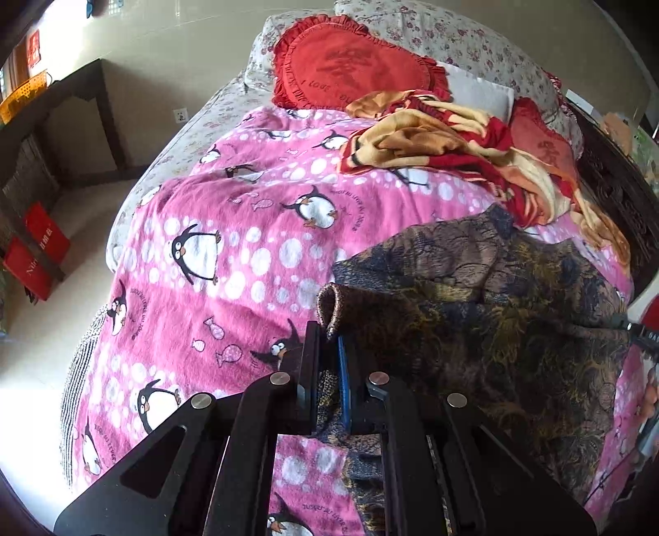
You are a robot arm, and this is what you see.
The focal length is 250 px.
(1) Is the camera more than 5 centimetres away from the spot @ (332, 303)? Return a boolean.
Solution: true
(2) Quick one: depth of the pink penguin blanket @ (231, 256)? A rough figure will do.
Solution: roughly 20 centimetres
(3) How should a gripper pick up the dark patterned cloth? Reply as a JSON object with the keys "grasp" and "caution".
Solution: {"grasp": "pinch a raised fold of the cloth and lift slowly", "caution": "avoid catching the blanket underneath"}
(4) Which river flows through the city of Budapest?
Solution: The Danube
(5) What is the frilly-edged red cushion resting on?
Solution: The bed
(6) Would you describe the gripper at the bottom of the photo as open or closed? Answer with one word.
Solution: Open
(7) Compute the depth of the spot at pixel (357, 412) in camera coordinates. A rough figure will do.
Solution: roughly 7 centimetres
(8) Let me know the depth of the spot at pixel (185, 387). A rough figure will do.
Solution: roughly 14 centimetres
